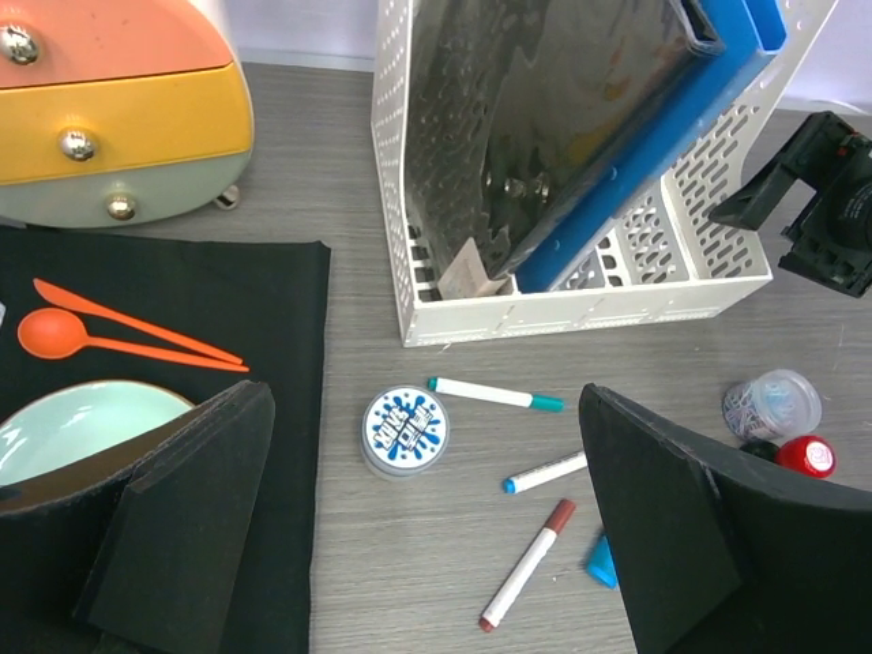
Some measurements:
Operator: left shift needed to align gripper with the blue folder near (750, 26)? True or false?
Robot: False.
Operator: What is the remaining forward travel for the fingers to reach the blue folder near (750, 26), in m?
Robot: Along the tool axis, the blue folder near (750, 26) sits beyond the tool tip by 0.168 metres.
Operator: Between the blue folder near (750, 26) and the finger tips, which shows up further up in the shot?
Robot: The blue folder near (750, 26) is further up in the shot.
